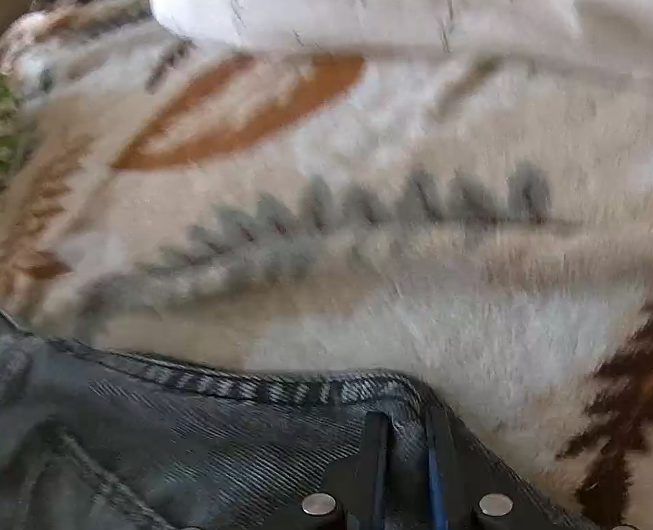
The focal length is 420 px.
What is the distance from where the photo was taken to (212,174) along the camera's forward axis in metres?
0.189

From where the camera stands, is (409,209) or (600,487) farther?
(409,209)

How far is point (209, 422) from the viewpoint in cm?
12.6

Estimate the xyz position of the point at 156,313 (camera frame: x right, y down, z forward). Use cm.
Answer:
(-7.0, 1.8, 15.9)

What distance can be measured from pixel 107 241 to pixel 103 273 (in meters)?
0.024

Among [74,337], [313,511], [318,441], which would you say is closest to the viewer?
[313,511]

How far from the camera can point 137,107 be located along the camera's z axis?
250 millimetres

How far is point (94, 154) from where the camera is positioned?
247 mm

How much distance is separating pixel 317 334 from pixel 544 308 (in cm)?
7.2

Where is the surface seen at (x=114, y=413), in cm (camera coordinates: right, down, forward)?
(-8.4, 5.3, 13.9)

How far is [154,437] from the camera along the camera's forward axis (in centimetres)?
12.9

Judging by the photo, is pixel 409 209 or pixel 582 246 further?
pixel 409 209

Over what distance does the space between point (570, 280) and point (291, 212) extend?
0.102m

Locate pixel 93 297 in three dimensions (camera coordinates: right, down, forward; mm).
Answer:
(-112, 12, 177)

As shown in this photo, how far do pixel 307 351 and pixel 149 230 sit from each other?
0.107 meters

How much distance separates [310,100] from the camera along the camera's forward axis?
184 mm

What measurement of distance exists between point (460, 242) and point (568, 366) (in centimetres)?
5.1

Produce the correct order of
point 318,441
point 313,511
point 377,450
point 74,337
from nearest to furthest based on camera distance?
point 313,511
point 377,450
point 318,441
point 74,337

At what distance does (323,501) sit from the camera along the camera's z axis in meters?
0.070

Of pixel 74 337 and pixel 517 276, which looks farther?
pixel 74 337

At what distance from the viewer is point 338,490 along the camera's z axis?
0.251ft

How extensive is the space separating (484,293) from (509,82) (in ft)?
0.301

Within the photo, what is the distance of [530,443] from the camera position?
0.096 m
